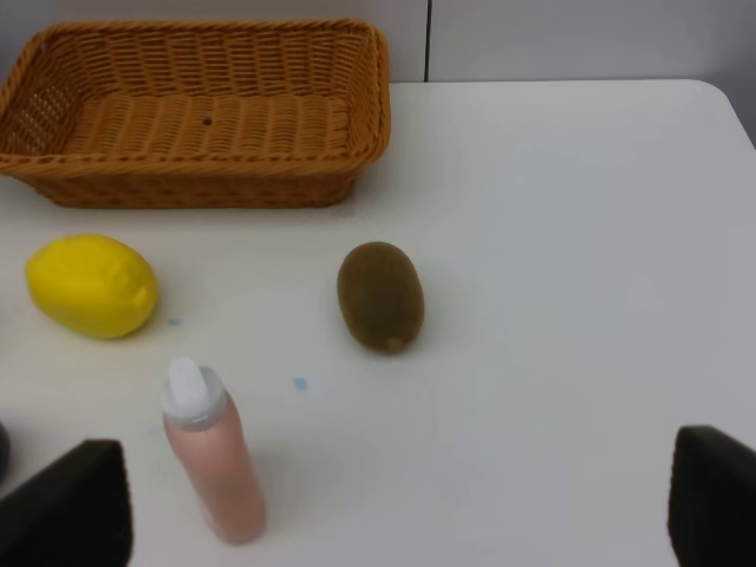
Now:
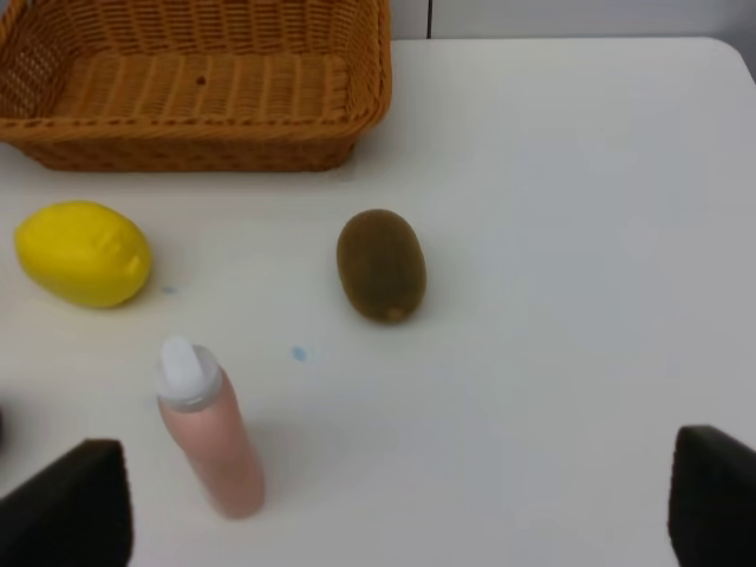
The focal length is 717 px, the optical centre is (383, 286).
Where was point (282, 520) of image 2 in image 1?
[283, 546]
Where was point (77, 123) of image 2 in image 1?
[87, 159]
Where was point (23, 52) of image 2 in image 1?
[36, 93]
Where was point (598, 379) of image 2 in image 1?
[594, 407]
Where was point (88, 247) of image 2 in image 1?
[96, 278]
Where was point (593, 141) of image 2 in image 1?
[586, 177]
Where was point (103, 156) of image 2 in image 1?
[112, 192]
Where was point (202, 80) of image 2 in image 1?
[208, 121]
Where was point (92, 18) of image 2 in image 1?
[103, 62]
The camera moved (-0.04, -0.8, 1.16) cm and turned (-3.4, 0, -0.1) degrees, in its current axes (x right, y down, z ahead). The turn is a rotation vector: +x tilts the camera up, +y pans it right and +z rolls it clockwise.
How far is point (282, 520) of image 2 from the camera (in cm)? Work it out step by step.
In image 1: (283, 546)
Lens distortion: small
With the camera's turn undone = (283, 546) rotated by (3.4, 0, 0.1) degrees = (285, 499)
Disparity in y = 499 - 520 = -21 px
Pixels from centre = 499 - 286 = 213 px
Depth = (focal length * move down - pixels from centre * move ahead) / disparity = (717 * (-0.8) - 213 * 1.16) / (-21) = (-573.6 - 247.08) / (-21) = -820.68 / (-21) = 39.1 cm
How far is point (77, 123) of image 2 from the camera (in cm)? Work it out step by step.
In image 1: (87, 159)
Lens distortion: small
With the camera's turn undone = (87, 159) rotated by (3.4, 0, 0.1) degrees = (84, 114)
Disparity in y = 114 - 123 = -9 px, too small to triangulate
Estimated depth ≈ 46.4 cm
